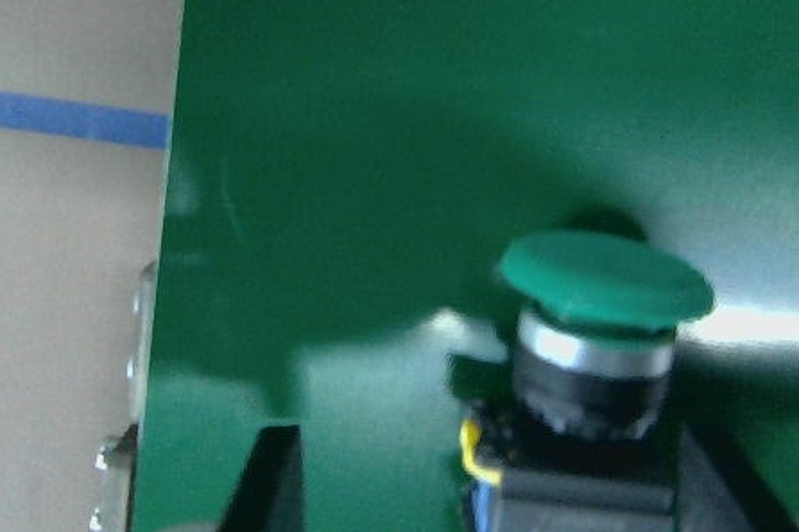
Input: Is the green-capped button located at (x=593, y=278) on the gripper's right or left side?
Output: Right.
